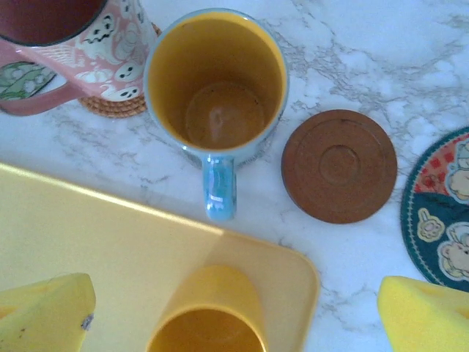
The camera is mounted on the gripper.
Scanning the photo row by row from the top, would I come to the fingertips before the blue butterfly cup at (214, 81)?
No.
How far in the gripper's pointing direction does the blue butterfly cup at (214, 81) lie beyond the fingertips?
8.1 inches.
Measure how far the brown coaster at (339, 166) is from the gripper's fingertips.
8.5 inches.
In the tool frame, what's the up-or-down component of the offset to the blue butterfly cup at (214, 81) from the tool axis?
Up 1.7 inches.
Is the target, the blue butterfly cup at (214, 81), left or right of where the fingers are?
Left.
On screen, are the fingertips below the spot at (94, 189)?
Yes.
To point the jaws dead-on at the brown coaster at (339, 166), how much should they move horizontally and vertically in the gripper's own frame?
Right 3.9 inches; down 1.3 inches.
